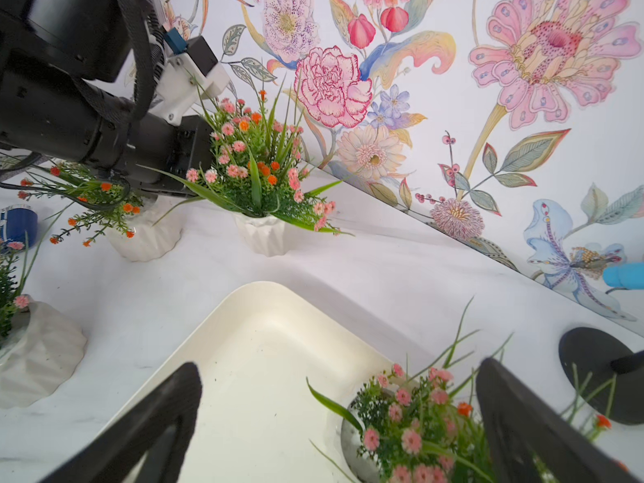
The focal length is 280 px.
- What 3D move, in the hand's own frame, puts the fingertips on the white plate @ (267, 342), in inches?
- Left: 3.5 in, down: 7.8 in, forward: 7.7 in
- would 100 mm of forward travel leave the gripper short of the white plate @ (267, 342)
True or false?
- True
